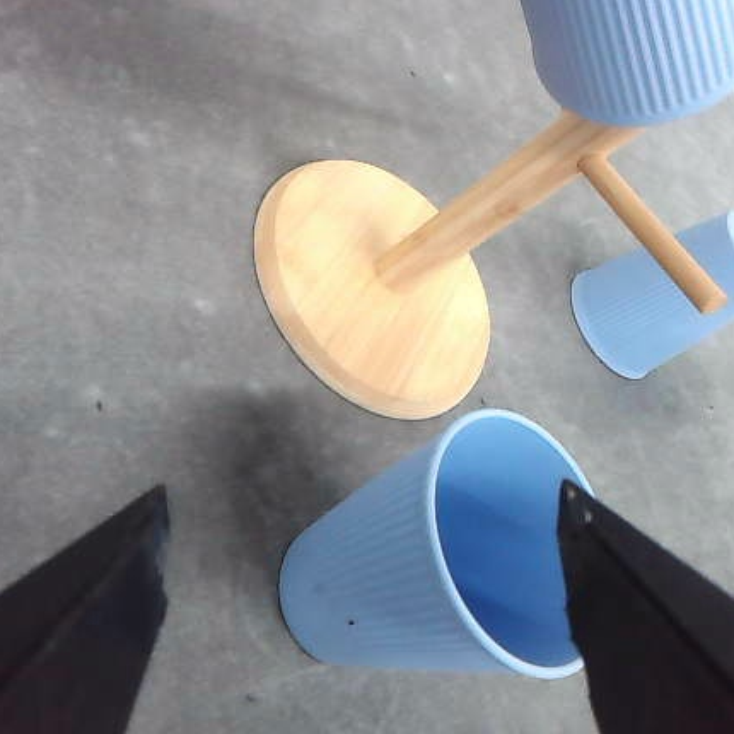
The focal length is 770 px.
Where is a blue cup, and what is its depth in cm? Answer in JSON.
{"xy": [431, 572], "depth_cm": 22.7}
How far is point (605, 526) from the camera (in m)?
0.109
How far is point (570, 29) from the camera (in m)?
0.240
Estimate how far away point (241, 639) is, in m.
0.294
